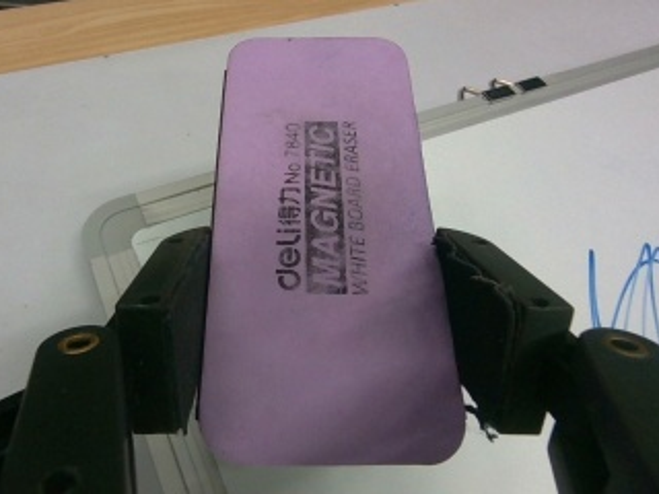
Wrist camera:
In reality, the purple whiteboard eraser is 1.8 inches wide.
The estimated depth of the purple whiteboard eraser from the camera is 3.3 inches.
